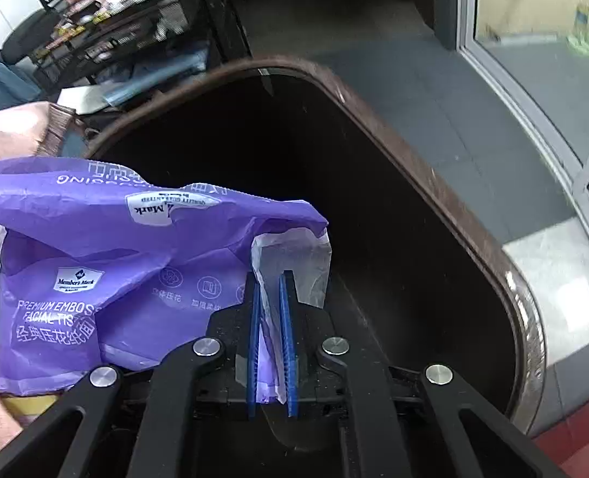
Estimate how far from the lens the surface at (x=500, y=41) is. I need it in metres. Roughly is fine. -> 1.04
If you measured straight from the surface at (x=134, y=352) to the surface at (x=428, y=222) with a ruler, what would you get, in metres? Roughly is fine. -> 0.14
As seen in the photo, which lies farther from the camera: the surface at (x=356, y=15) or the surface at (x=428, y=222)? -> surface at (x=356, y=15)
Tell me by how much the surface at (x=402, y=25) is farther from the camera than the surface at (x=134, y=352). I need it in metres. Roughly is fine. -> 1.29
